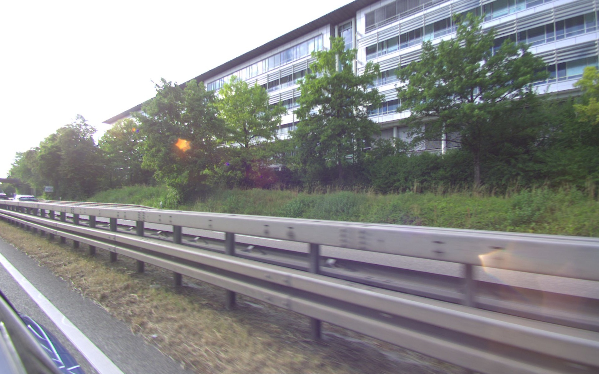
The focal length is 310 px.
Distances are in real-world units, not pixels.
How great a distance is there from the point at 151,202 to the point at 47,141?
35.4m

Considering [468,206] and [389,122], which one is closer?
[468,206]

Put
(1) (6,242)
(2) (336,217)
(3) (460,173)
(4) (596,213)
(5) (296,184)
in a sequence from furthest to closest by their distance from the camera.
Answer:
(5) (296,184) > (3) (460,173) > (2) (336,217) > (4) (596,213) > (1) (6,242)

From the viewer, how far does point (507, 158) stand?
20.3 m

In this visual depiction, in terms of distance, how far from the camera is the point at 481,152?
19.0 metres

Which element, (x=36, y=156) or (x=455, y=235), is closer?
(x=455, y=235)

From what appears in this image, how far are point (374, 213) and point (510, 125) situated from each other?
9.67m

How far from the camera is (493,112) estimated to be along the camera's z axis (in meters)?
16.1

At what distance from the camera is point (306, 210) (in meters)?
19.4

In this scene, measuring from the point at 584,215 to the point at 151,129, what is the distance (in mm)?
30092

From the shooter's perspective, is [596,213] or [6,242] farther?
[596,213]

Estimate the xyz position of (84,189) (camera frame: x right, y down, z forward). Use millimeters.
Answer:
(-34979, 521, 51704)

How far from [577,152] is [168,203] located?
31038 millimetres

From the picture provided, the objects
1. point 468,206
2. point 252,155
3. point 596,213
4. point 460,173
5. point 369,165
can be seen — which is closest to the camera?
point 596,213

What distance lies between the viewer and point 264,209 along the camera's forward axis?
22.0 metres

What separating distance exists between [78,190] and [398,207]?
5511 cm

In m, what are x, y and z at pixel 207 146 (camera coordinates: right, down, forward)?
(-7.84, -3.42, 28.04)

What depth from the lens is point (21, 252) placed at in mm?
7811

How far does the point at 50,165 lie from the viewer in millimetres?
53420

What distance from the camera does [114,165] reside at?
53.1 metres

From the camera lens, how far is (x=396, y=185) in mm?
21559

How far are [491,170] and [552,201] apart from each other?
769 cm

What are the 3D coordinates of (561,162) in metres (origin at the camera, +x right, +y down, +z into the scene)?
(15.29, -1.28, 17.84)
